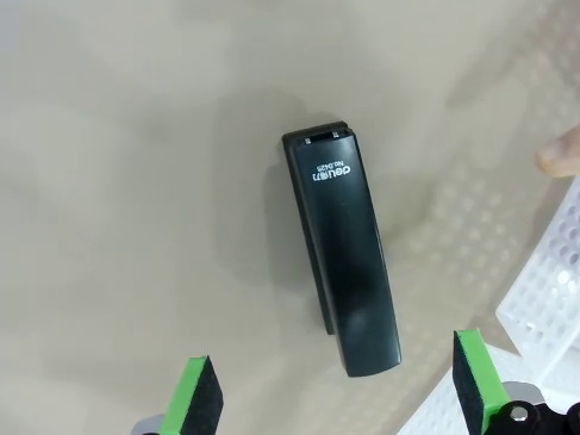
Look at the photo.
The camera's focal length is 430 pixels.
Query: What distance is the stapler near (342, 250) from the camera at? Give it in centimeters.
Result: 18 cm
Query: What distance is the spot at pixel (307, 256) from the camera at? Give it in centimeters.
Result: 24 cm
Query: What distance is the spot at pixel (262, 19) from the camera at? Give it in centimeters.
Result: 19 cm
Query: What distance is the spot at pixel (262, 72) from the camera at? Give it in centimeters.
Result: 20 cm
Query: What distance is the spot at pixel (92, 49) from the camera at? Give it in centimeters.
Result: 19 cm
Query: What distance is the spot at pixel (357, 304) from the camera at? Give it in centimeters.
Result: 19 cm
